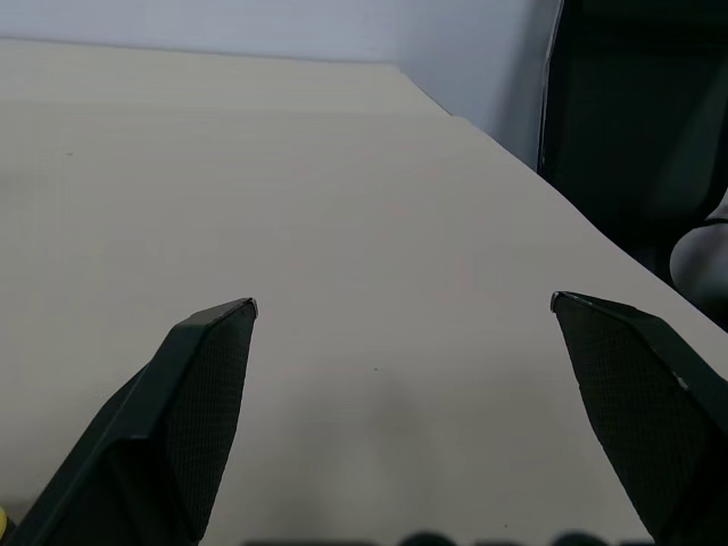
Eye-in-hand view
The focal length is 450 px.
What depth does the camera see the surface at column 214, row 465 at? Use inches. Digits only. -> 3
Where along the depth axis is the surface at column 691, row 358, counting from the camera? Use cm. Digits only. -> 7
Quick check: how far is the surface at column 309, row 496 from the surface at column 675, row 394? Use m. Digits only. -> 0.10
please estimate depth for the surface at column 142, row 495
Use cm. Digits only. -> 6
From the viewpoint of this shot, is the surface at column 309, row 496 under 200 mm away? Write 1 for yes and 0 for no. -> 1
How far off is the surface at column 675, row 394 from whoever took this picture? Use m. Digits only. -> 0.07
